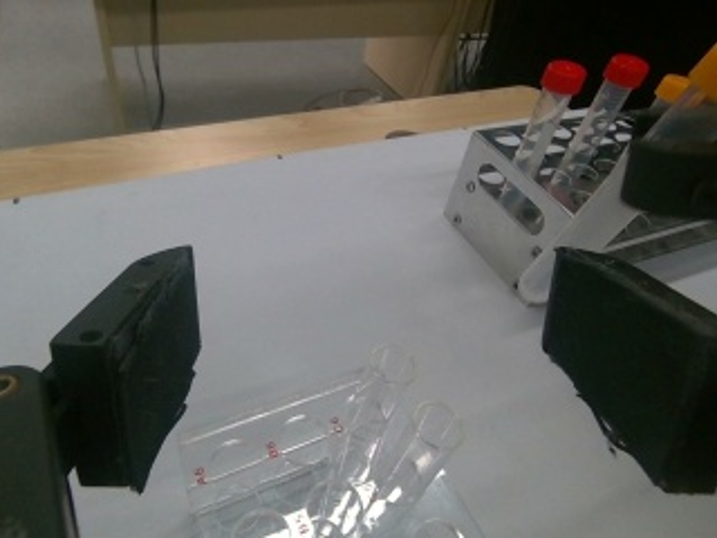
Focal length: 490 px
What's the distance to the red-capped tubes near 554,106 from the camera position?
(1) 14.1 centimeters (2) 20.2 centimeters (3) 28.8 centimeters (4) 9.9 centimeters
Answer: (3)
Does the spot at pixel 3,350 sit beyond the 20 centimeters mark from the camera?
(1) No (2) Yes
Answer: (2)
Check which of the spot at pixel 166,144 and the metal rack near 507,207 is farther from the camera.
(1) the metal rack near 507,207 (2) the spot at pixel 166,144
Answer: (2)
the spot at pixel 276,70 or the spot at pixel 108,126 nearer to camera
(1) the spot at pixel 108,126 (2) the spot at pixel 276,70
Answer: (1)
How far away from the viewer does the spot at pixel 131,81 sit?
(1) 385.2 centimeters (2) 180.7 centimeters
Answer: (2)
